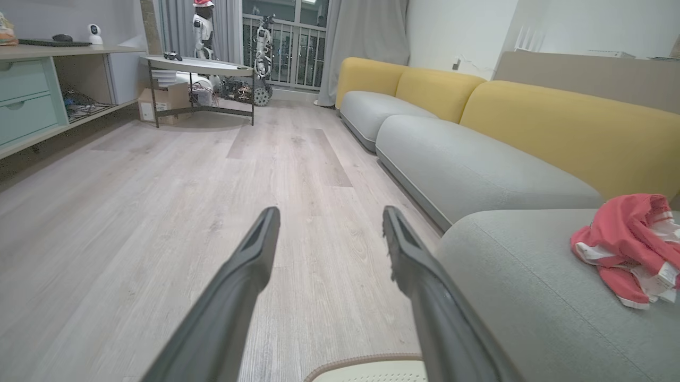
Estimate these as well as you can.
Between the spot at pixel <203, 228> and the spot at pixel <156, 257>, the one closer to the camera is the spot at pixel <156, 257>.
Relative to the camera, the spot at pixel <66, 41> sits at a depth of 137 cm.
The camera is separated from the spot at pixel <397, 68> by 278 cm.
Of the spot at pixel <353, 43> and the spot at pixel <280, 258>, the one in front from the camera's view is the spot at pixel <280, 258>.
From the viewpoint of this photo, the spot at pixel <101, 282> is 69 cm away.
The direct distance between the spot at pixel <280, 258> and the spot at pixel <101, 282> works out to 50 cm.
